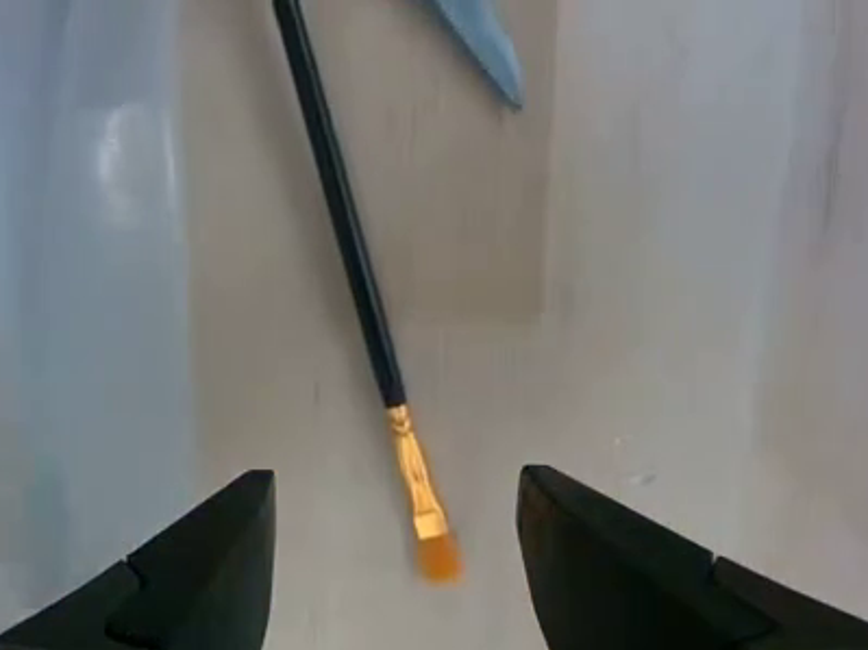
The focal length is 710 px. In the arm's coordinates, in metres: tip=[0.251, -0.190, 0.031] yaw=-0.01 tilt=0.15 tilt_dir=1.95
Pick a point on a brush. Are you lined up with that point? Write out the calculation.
Brush: at (438, 551)
Spot straight below the gripper: (406, 430)
Error right in the picture ≈ 0.007 m
Error up in the picture ≈ -0.028 m
Picture right, in the arm's axes = (cos(yaw), sin(yaw)) = (cos(-0.01), sin(-0.01)) = (1.000, -0.010)
Picture up, in the arm's axes = (-sin(yaw), cos(yaw)) = (0.010, 1.000)
Move = error right × picture right + error up × picture up = 0.007 × (1.000, -0.010) + (-0.028) × (0.010, 1.000) = (0.007, -0.028) m
New position = tip + move = (0.251, -0.190) + (0.007, -0.028) = (0.258, -0.218) m
Length of the move = √(0.007² + (-0.028)²) = 0.029 m
Lined up (within 0.02 m)? 0.029 ≥ 0.02, so no
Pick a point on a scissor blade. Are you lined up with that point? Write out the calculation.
Scissor blade: at (494, 66)
Spot straight below the gripper: (406, 430)
Error right in the picture ≈ 0.015 m
Error up in the picture ≈ 0.071 m
Picture right, in the arm's axes = (cos(yaw), sin(yaw)) = (cos(-0.01), sin(-0.01)) = (1.000, -0.010)
Picture up, in the arm's axes = (-sin(yaw), cos(yaw)) = (0.010, 1.000)
Move = error right × picture right + error up × picture up = 0.015 × (1.000, -0.010) + 0.071 × (0.010, 1.000) = (0.016, 0.071) m
New position = tip + move = (0.251, -0.190) + (0.016, 0.071) = (0.267, -0.119) m
Length of the move = √(0.016² + 0.071²) = 0.073 m
Lined up (within 0.02 m)? 0.073 ≥ 0.02, so no
